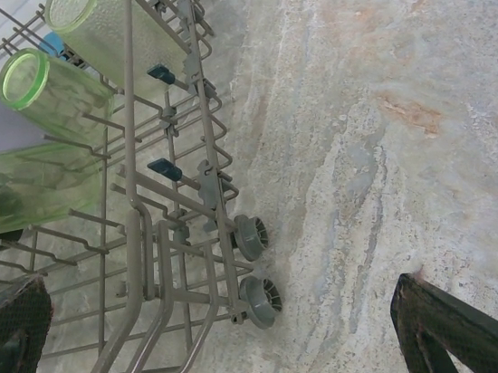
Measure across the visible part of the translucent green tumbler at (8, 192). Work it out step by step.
Real size ≈ 6.7 cm
Edges: (1, 153), (15, 228)
Size in pixels = √((15 - 1)² + (228 - 153)²) = 76 px
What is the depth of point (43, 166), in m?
0.332
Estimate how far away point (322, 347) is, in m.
0.233
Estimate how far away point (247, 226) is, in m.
0.263
